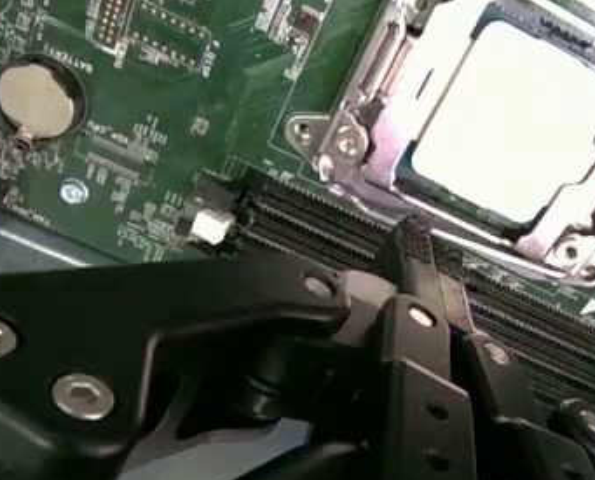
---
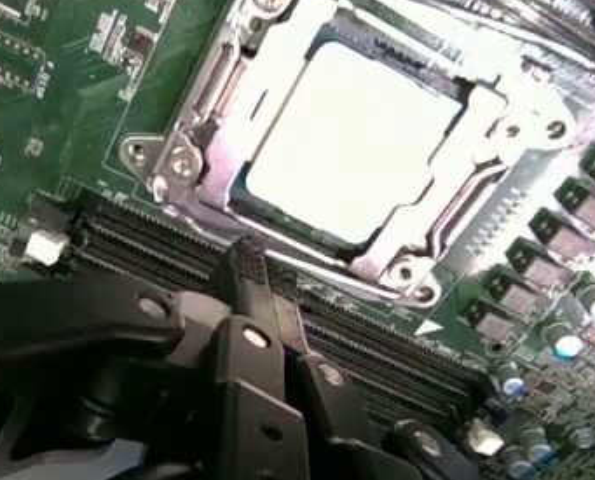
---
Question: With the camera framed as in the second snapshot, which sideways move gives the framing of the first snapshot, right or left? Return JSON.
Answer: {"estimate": "left"}

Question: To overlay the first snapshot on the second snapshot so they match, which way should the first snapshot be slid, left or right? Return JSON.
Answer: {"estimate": "left"}

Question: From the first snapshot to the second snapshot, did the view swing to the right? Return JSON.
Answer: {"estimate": "yes"}

